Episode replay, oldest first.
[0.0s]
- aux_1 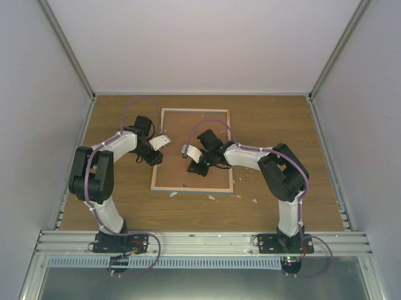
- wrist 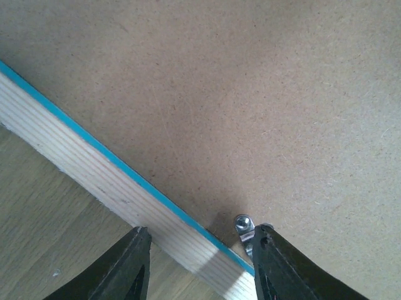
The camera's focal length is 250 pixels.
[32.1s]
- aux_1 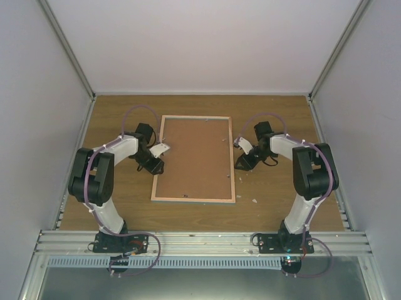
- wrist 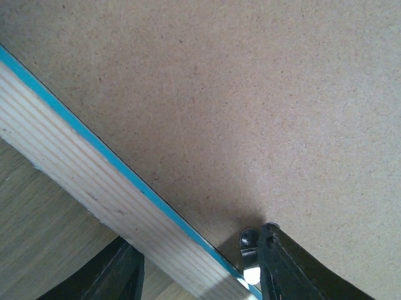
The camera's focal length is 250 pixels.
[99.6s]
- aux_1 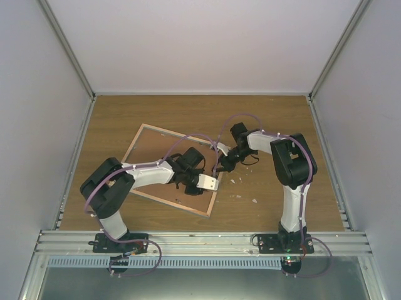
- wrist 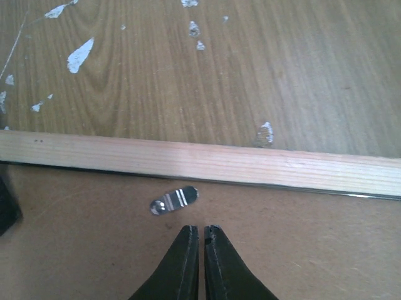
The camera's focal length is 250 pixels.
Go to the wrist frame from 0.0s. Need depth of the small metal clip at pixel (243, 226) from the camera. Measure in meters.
About 0.102 m.
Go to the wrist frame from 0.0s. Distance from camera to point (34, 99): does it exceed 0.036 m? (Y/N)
Y
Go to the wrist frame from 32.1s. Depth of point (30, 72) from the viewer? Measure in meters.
The depth is 0.075 m.
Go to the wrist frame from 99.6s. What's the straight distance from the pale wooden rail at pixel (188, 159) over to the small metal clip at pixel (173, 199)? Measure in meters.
The distance is about 0.021 m.
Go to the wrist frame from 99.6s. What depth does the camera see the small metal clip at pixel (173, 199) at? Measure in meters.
Looks like 0.110 m.
